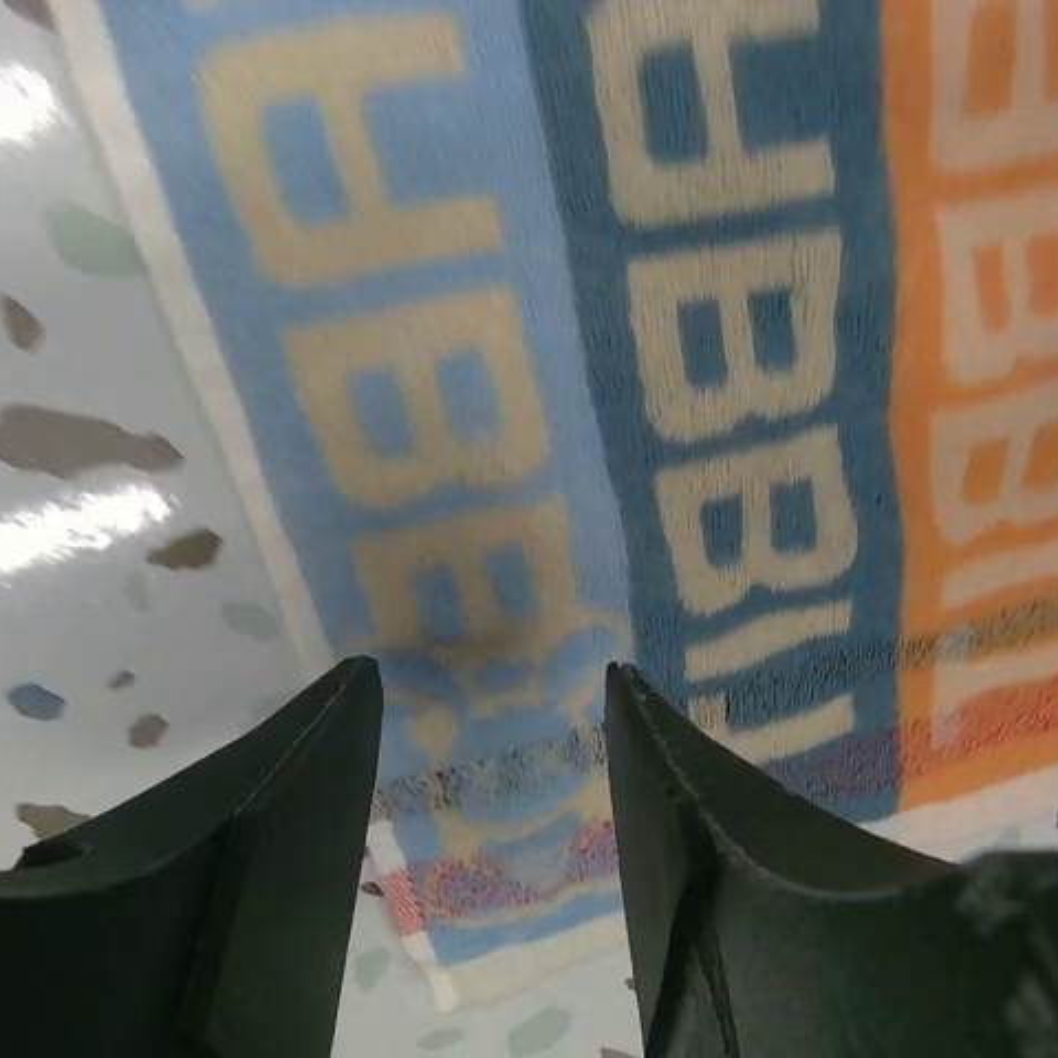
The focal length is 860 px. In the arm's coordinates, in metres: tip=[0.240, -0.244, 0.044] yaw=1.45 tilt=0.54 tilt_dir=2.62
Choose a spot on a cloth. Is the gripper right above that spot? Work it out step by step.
Cloth: pixel (754, 351)
Going straight down, the gripper lands at: (462, 610)
Error right in the image ~ 0.057 m
Error up in the image ~ 0.051 m
Image right, in the arm's axes = (cos(yaw), sin(yaw)) = (cos(1.45), sin(1.45)) = (0.121, 0.993)
Image up, in the arm's axes = (-sin(yaw), cos(yaw)) = (-0.993, 0.121)
Move = error right * image right + error up * image up = 0.057 * (0.121, 0.993) + 0.051 * (-0.993, 0.121) = (-0.044, 0.063) m
Target = tip + move = (0.240, -0.244) + (-0.044, 0.063) = (0.196, -0.181) m
Distance to move = sqrt((-0.044)**2 + 0.063**2) = 0.077 m
Lined up (within 0.02 m)? 0.077 >= 0.02, so no
